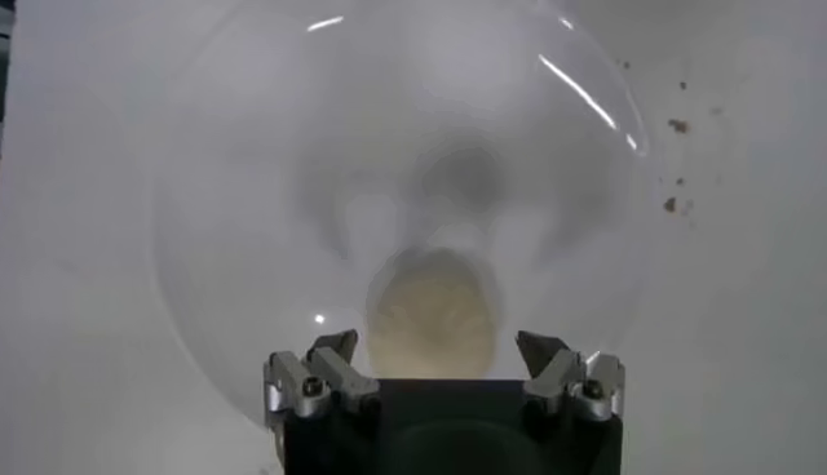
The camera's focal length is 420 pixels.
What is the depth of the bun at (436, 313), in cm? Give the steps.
Actual size ~ 8.8 cm
Endpoints: (367, 313), (499, 313)
Apparent size = 499 - 367 = 132 px
Distance = focal length * actual size / apparent size = 420 * 8.8 / 132 = 28.0 cm
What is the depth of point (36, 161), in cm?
26.7
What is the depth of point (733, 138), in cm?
29.8
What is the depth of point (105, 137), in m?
0.269
